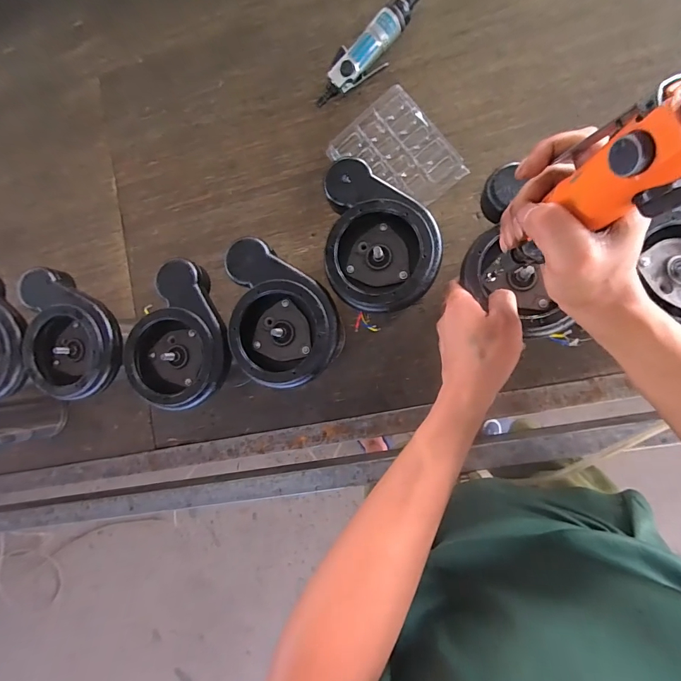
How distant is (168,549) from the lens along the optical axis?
1.561 meters

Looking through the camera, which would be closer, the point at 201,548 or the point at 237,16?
the point at 237,16

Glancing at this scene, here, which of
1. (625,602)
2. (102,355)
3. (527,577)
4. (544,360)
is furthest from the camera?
(544,360)

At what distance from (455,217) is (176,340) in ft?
1.381

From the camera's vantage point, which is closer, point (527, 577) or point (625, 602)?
point (625, 602)

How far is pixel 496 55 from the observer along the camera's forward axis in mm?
538

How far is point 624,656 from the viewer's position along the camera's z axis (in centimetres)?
22.2

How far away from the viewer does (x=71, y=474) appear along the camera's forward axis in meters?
0.669

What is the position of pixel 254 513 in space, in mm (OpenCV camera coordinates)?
(-325, 658, 1418)

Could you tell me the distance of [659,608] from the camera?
23.7 cm

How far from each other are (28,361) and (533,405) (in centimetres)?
66.2

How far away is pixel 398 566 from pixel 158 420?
1.675ft

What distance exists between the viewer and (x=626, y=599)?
24.9 centimetres

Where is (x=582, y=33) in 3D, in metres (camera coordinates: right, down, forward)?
(0.348, -0.441, 0.537)

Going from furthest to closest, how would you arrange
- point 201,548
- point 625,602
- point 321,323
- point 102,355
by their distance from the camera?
point 201,548, point 102,355, point 321,323, point 625,602

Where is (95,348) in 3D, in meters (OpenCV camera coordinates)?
(-0.292, 0.009, 0.445)

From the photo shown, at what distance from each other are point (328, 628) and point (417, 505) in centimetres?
10.1

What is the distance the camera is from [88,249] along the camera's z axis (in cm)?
65.2

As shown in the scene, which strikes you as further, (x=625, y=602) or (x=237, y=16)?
(x=237, y=16)

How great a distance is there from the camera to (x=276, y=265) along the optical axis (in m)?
0.401

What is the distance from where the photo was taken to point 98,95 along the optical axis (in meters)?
0.659

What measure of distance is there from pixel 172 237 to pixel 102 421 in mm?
334

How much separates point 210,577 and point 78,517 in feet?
4.028
